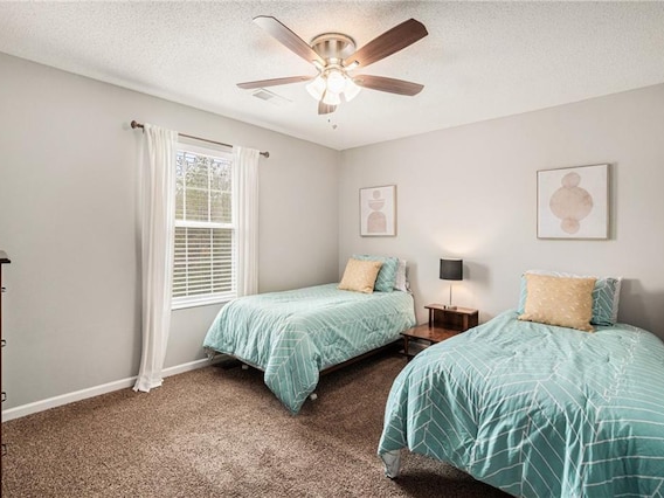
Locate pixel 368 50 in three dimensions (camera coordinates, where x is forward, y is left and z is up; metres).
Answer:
(2.02, -0.21, 1.14)

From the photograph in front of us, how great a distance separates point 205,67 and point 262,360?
7.70 ft

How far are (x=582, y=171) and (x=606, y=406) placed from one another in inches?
99.0

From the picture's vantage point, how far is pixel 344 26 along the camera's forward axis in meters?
2.12

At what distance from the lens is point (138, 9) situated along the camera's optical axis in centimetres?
199

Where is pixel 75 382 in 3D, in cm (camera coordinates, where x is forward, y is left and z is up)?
(275, 204, -106)

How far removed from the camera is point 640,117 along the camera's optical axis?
2.98 meters

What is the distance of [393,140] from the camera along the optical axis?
14.9ft

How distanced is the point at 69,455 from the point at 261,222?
264 cm

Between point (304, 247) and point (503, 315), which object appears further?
point (304, 247)

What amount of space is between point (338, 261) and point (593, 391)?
377cm

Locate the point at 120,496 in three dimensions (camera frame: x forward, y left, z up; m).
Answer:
(1.76, 1.07, -1.25)

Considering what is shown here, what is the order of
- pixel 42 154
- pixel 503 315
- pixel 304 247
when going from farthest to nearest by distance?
pixel 304 247 → pixel 503 315 → pixel 42 154

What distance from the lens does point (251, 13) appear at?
200cm

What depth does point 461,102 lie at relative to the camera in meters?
3.31

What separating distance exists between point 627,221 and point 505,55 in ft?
6.01

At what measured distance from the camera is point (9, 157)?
2432mm

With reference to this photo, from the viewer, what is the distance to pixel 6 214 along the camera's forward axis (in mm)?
2418

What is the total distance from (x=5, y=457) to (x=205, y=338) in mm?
1664

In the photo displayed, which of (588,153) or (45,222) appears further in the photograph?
(588,153)

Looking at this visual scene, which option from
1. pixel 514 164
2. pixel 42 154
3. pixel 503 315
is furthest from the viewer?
pixel 514 164

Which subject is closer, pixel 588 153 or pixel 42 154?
pixel 42 154

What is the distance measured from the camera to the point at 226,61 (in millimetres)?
2542
